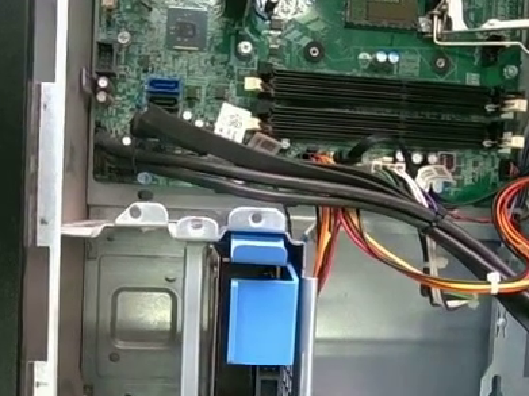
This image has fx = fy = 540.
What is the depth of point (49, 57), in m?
0.144
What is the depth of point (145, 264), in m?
0.313
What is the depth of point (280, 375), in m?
0.170
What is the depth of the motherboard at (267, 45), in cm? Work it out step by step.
True size ≈ 24.4 cm
Opposite edges: (96, 36), (520, 59)
Size in pixels = √((520 − 96)² + (59 − 36)²) = 425 px
Distance from the camera = focal length × true size / size in pixels = 540 × 24.4 / 425 = 31.0 cm
